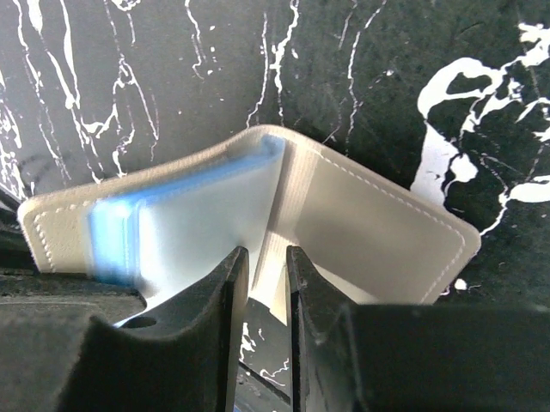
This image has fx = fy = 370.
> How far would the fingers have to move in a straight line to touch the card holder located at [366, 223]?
about 1.7 in
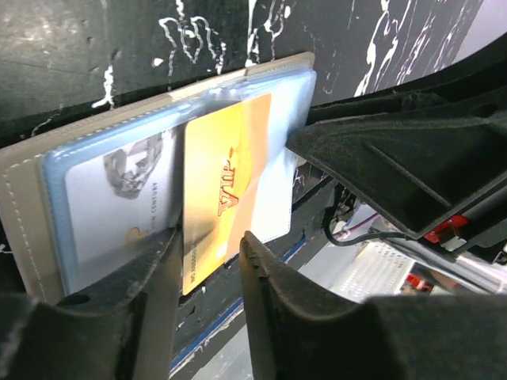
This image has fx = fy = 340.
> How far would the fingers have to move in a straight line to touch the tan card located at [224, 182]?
about 0.9 in
